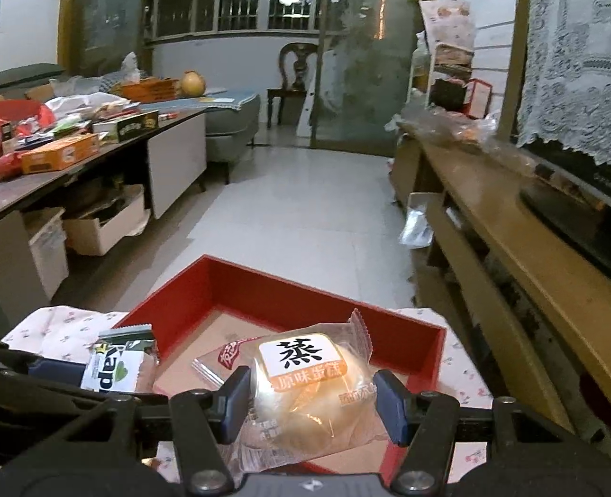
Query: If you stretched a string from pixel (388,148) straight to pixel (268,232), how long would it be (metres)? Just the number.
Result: 1.67
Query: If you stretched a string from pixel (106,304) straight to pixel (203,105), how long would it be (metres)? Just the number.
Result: 1.01
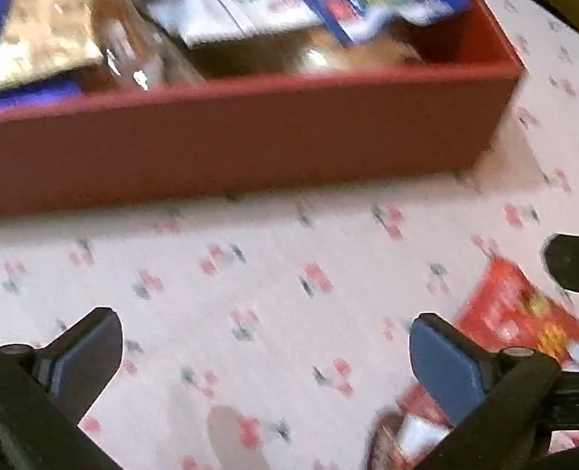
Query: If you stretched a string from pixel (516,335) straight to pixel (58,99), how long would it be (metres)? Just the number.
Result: 0.20
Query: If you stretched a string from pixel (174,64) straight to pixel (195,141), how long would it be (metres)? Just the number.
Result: 0.04
